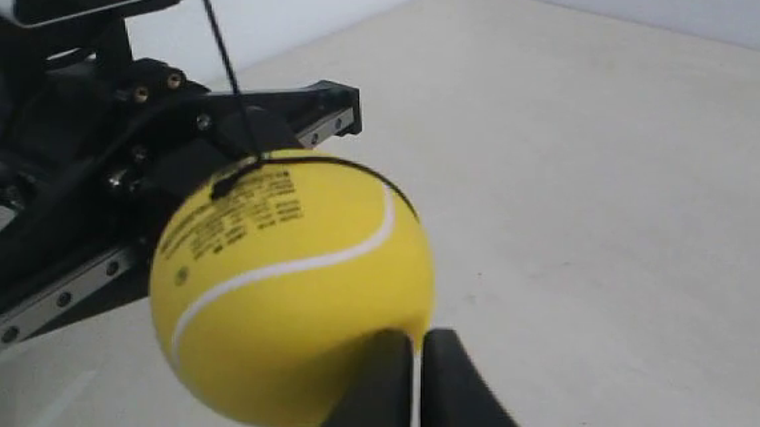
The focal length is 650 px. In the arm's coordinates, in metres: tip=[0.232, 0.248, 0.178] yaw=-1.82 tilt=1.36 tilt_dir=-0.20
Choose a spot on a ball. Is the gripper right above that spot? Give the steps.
Ball: pixel (278, 277)
Where the gripper would land: below the picture
Offset right in the picture ≈ -0.020 m
Offset up in the picture ≈ 0.006 m
Picture right, in the arm's axes = (cos(yaw), sin(yaw)) = (cos(-1.82), sin(-1.82)) = (-0.247, -0.969)
Picture up, in the arm's axes = (-sin(yaw), cos(yaw)) = (0.969, -0.247)
Move = offset right * picture right + offset up * picture up = -0.020 * (-0.247, -0.969) + 0.006 * (0.969, -0.247) = (0.011, 0.018) m
Goal = tip + move = (0.232, 0.248) + (0.011, 0.018) = (0.243, 0.266) m
Distance to move = sqrt(0.011^2 + 0.018^2) = 0.021 m
Lined up (within 0.02 m)? 0.021 >= 0.02, so no
